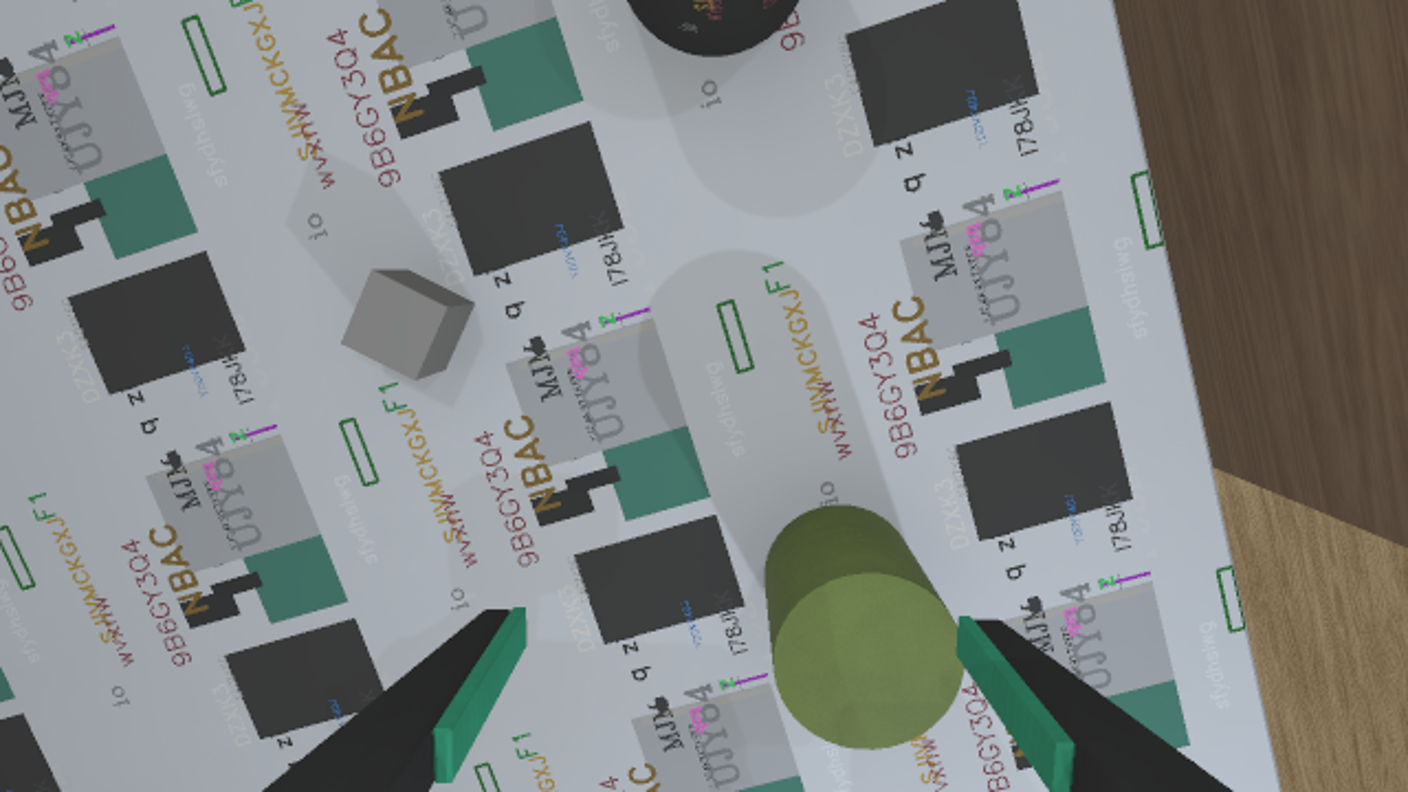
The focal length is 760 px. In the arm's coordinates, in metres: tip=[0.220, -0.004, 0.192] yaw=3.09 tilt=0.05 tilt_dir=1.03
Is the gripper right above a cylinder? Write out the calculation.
Cylinder: pixel (859, 630)
Going straight down, the gripper lands at: (736, 423)
Gap right in the picture ≈ 0.039 m
Gap up in the picture ≈ -0.050 m
Picture right, in the arm's axes = (cos(yaw), sin(yaw)) = (cos(3.09), sin(3.09)) = (-0.999, 0.052)
Picture up, in the arm's axes = (-sin(yaw), cos(yaw)) = (-0.052, -0.999)
Move = gap right × picture right + gap up × picture up = 0.039 × (-0.999, 0.052) + (-0.050) × (-0.052, -0.999) = (-0.036, 0.052) m
New position = tip + move = (0.220, -0.004) + (-0.036, 0.052) = (0.184, 0.048) m
Length of the move = √((-0.036)² + 0.052²) = 0.063 m
Lined up (within 0.02 m)? 0.063 ≥ 0.02, so no
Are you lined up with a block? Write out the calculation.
Block: pixel (408, 322)
Going straight down, the gripper lands at: (736, 423)
Gap right in the picture ≈ -0.112 m
Gap up in the picture ≈ 0.037 m
Picture right, in the arm's axes = (cos(yaw), sin(yaw)) = (cos(3.09), sin(3.09)) = (-0.999, 0.052)
Picture up, in the arm's axes = (-sin(yaw), cos(yaw)) = (-0.052, -0.999)
Move = gap right × picture right + gap up × picture up = -0.112 × (-0.999, 0.052) + 0.037 × (-0.052, -0.999) = (0.110, -0.043) m
New position = tip + move = (0.220, -0.004) + (0.110, -0.043) = (0.330, -0.047) m
Length of the move = √(0.110² + (-0.043)²) = 0.118 m
Lined up (within 0.02 m)? 0.118 ≥ 0.02, so no
